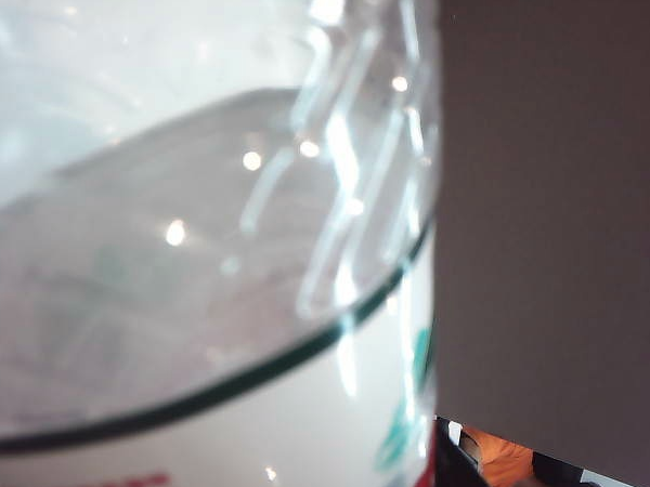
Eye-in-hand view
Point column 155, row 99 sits 27.0 centimetres from the camera.
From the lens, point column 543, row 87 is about 38.0 centimetres away.
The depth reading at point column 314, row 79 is 35.4 centimetres.
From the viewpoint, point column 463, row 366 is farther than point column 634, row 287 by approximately 11.7 centimetres.
